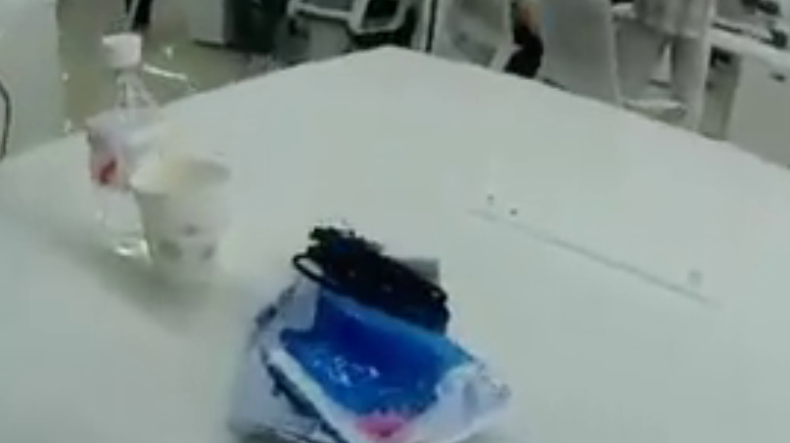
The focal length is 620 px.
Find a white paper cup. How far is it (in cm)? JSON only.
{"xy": [180, 192], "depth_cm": 40.9}
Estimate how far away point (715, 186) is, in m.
0.766
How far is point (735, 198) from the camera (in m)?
0.737
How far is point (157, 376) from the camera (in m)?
0.373
